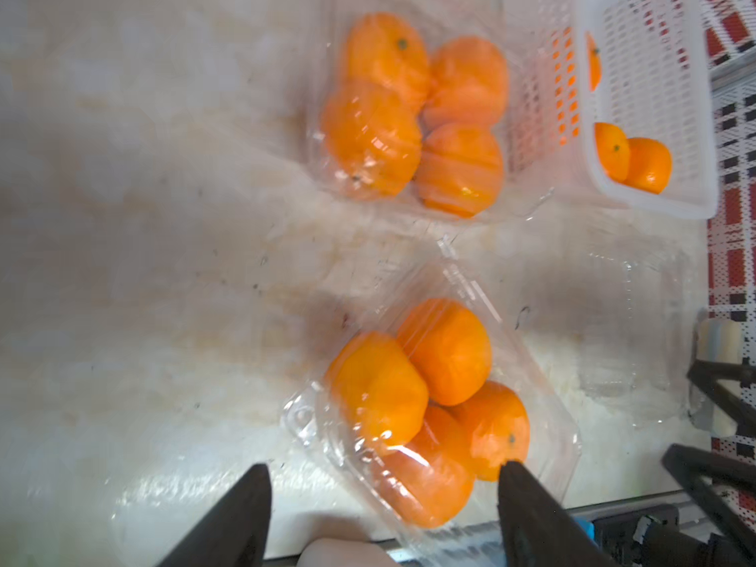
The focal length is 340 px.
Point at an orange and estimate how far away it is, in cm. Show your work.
Pixel: (443, 337)
Edge pixels: (423, 302), (474, 393)
Size in pixels = sqrt((474 - 423)**2 + (393 - 302)**2) = 104 px
Physical size ~ 7.2 cm
Distance from the camera = focal length * physical size / size in pixels = 340 * 7.2 / 104 = 23.5 cm
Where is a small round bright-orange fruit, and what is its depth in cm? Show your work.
Pixel: (423, 474)
Edge pixels: (396, 510), (465, 437)
Size in pixels = sqrt((465 - 396)**2 + (510 - 437)**2) = 100 px
Physical size ~ 6.4 cm
Distance from the camera = focal length * physical size / size in pixels = 340 * 6.4 / 100 = 21.8 cm
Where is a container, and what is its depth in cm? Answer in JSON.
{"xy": [380, 474], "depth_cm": 20.8}
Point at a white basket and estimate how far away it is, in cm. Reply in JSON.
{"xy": [653, 93], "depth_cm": 42.5}
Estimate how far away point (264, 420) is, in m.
0.230
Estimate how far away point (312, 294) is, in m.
0.252
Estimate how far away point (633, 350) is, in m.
0.471
